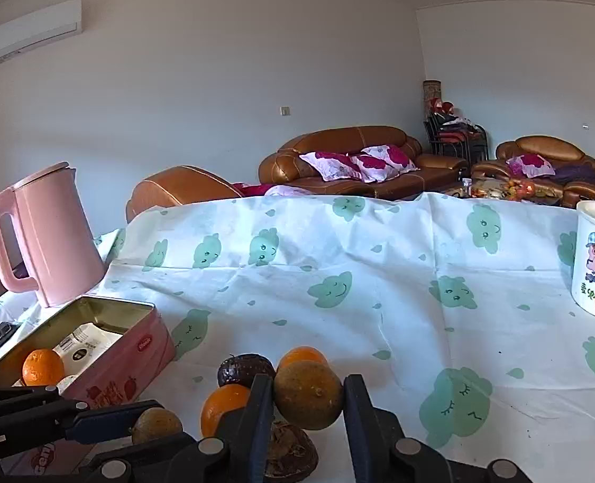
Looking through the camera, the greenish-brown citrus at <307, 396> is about 10 cm away.
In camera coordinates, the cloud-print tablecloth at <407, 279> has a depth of 32 cm.
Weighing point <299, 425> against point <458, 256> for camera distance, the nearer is point <299, 425>.
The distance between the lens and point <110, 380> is 19 cm.
